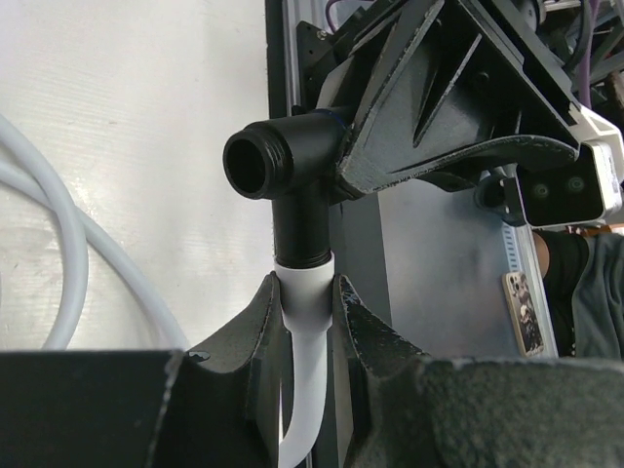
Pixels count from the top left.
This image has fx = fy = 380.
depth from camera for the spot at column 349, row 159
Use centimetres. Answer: 12.8
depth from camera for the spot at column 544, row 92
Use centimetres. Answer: 17.2
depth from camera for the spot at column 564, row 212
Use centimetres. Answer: 21.2
